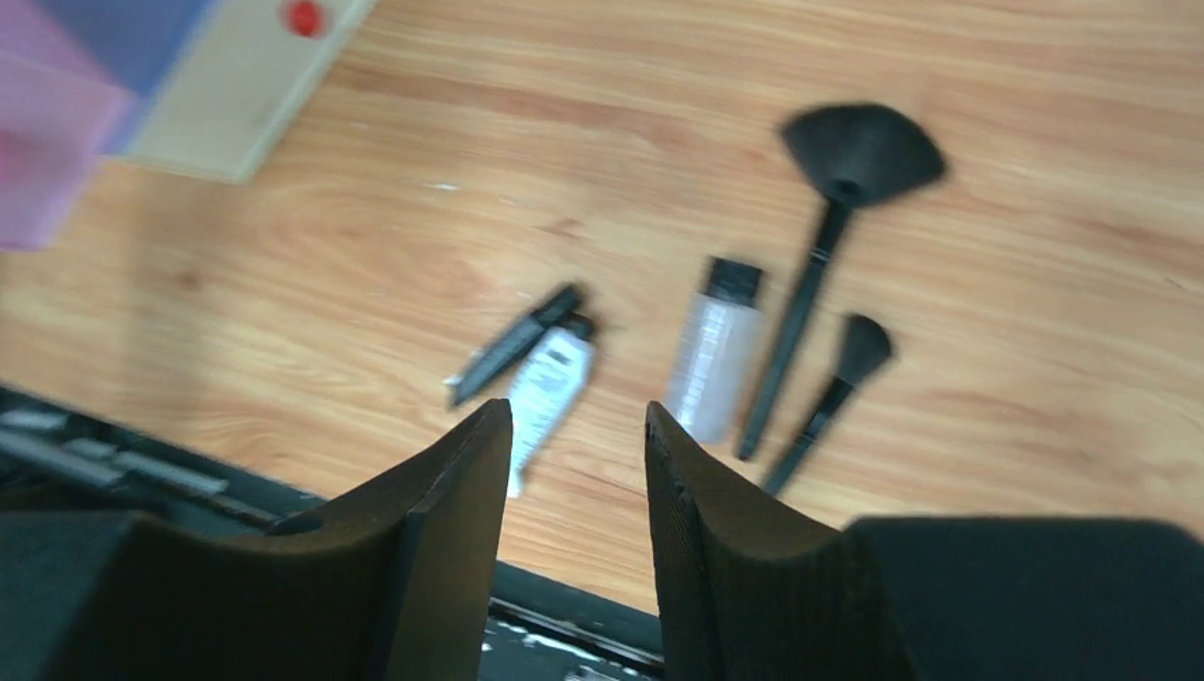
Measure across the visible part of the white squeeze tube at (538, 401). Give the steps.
Physical size: about 3.3 cm
Opposite edges: (512, 386), (563, 416)
Apparent size = sqrt((563 - 512)^2 + (416 - 386)^2) = 59 px
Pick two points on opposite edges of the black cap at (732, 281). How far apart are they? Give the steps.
Physical size: about 2.4 cm
Opposite edges: (709, 275), (757, 288)
Apparent size = sqrt((757 - 709)^2 + (288 - 275)^2) = 50 px
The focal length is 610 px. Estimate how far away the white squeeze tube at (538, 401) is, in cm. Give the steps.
Depth = focal length * physical size / apparent size = 610 * 3.3 / 59 = 34.1 cm
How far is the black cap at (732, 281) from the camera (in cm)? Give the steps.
Depth = focal length * physical size / apparent size = 610 * 2.4 / 50 = 29.3 cm
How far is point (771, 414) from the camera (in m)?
0.323
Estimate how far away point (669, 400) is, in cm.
31.5
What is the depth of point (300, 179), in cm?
38.3
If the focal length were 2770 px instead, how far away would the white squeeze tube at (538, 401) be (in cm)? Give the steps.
Depth = focal length * physical size / apparent size = 2770 * 3.3 / 59 = 154.9 cm
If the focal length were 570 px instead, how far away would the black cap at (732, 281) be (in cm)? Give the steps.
Depth = focal length * physical size / apparent size = 570 * 2.4 / 50 = 27.4 cm
